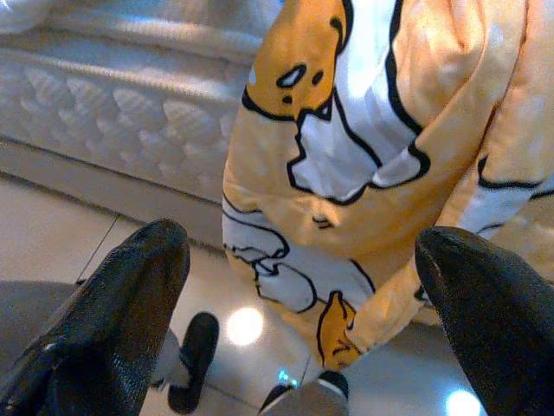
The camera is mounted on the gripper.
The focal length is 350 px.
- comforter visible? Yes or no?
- yes
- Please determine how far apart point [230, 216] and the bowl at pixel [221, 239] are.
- I can't spot any bowl.
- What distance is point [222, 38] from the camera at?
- 29.3 centimeters
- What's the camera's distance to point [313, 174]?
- 28.4 centimeters
